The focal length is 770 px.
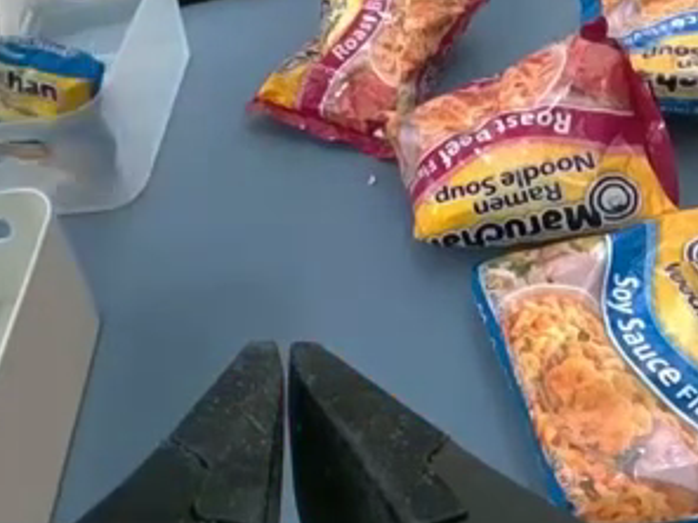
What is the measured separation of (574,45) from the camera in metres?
0.372

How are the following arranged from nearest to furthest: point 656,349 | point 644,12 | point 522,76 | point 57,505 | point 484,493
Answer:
point 484,493, point 656,349, point 57,505, point 522,76, point 644,12

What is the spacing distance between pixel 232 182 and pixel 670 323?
0.824ft

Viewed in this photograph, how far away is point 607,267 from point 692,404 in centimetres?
6.7

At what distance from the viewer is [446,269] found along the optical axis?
386 mm

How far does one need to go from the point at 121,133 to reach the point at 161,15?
11.4 centimetres

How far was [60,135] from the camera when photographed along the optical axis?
40.9cm

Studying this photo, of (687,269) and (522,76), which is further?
(522,76)

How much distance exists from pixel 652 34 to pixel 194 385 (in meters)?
0.296

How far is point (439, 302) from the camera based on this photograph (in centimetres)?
37.3

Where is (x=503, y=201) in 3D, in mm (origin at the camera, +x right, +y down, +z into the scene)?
(67, -27, 360)

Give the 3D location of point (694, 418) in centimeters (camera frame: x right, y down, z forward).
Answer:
(11.3, 5.2, 28.0)

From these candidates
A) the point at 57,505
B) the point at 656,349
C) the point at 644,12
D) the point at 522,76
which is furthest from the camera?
the point at 644,12

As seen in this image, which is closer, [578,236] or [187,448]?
[187,448]

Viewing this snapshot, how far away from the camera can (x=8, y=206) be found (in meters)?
0.359

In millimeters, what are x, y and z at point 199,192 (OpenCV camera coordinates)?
(-92, -42, 456)

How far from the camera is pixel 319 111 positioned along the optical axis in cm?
45.4

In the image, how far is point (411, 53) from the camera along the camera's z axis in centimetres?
44.8

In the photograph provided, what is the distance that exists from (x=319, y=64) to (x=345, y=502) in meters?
0.405

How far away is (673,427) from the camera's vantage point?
280 millimetres

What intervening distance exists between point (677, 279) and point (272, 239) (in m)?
0.195

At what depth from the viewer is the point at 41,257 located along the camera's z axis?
0.326 m

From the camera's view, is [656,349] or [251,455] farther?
[656,349]
